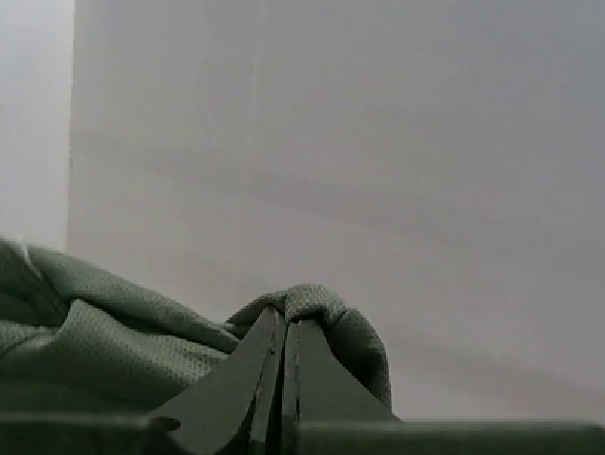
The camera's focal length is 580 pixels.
Camera distance of the surface at column 0, row 158 (metres)? 0.971
Give the depth of the surface at column 408, row 36 relative to the camera. Use metres. 0.767
Depth of the surface at column 332, row 36 from the viewer (metres)? 0.816
In three-dimensional space, how far apart are the surface at column 0, row 158 and the surface at column 332, row 36 (metres)? 0.581
Work out how far the surface at column 52, row 8 is from the surface at column 408, row 36. Use metres. 0.614
Order the surface at column 556, row 256 and the surface at column 303, row 327 by distance to the camera: which is closest? surface at column 303, row 327
